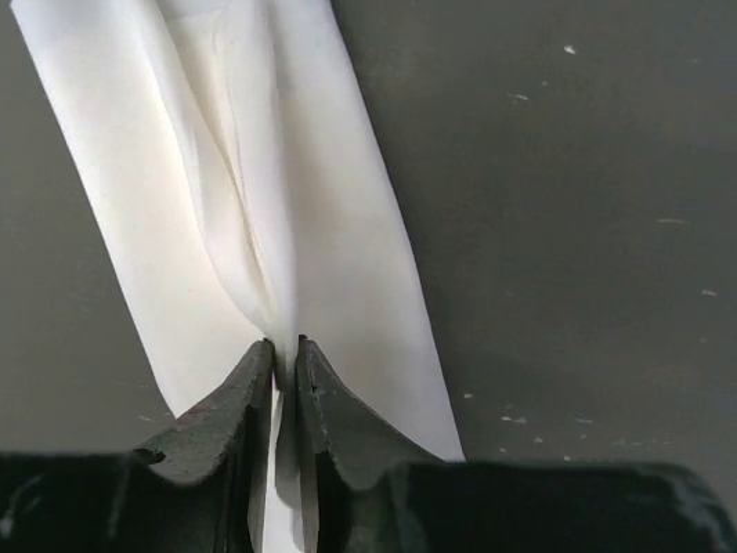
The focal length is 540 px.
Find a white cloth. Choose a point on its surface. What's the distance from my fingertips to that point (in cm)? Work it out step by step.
Where the fingertips would meet: pixel (284, 354), depth ≈ 14.9 cm
White cloth: pixel (198, 82), depth ≈ 14.7 cm
Forward = object depth - fingertip depth = 14.7 - 14.9 = -0.2 cm
Right of the fingertips ≈ -2.4 cm
Down from the fingertips ≈ -7.4 cm
Straight-line distance = √(forward² + right² + down²) = √((-0.2)² + (-2.4)² + (-7.4)²) = 7.8 cm
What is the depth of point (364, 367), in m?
0.161
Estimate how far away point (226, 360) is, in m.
0.169
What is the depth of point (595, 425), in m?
0.166
